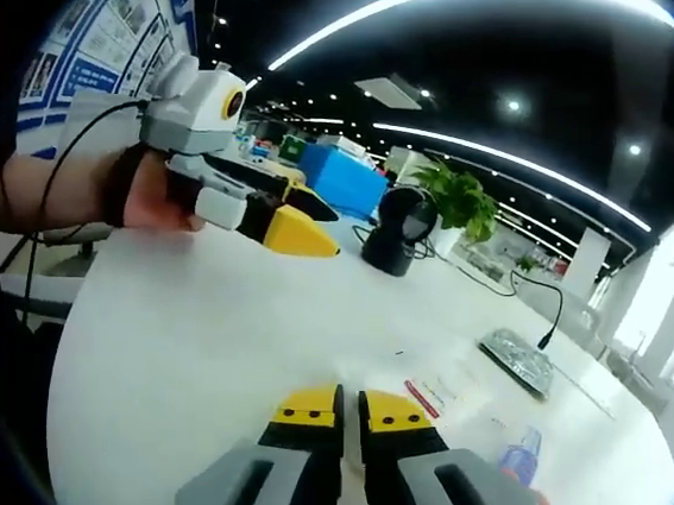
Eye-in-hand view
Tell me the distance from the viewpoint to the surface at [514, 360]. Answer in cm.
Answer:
23.8
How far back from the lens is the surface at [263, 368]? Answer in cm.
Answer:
12.2
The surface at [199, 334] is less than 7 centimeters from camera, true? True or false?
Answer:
false
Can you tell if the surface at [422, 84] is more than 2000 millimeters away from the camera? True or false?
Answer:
true
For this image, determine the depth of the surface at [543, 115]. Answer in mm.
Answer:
1945
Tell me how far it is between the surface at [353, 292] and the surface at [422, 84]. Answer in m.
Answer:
4.011
